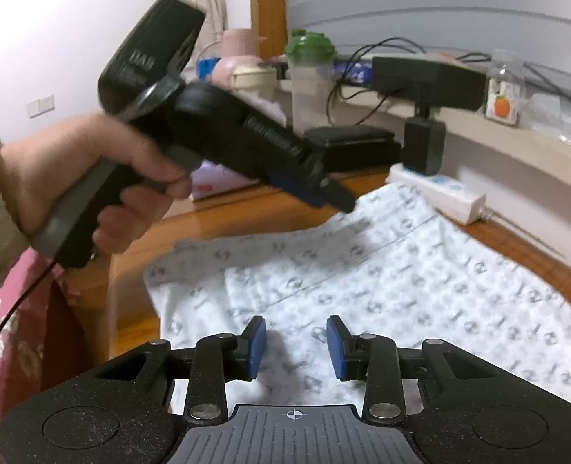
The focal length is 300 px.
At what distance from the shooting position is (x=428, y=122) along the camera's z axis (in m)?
0.309

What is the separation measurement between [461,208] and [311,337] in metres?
0.231

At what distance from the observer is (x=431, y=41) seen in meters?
0.405

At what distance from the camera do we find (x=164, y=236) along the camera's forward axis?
0.303m

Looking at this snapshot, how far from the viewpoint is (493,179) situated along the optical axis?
31.2 centimetres

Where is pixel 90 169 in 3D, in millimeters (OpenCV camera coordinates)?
(-120, -40, 158)

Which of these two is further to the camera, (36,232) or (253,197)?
(253,197)

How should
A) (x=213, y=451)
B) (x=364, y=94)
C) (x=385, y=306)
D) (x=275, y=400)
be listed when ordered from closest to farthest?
(x=213, y=451) < (x=275, y=400) < (x=385, y=306) < (x=364, y=94)

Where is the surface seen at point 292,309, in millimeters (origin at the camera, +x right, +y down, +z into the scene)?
(4, 47, 183)

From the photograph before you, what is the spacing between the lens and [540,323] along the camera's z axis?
0.490ft

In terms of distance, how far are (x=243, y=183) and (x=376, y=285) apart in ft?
0.759

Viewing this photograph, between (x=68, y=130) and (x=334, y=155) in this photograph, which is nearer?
(x=68, y=130)

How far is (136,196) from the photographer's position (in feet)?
0.572

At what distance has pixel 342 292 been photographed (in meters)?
0.195

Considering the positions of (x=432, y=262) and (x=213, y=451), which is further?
(x=432, y=262)

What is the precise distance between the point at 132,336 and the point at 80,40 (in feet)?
4.986

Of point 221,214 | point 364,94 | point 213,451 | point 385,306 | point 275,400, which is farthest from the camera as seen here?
point 364,94

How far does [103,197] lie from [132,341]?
0.330 feet

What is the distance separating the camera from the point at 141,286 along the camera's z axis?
23.8 cm

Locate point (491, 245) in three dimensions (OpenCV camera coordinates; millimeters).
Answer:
(206, 10, 257)

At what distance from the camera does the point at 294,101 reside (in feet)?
1.705

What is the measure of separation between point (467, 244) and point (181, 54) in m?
0.255

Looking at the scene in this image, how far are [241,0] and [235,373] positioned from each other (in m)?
1.238
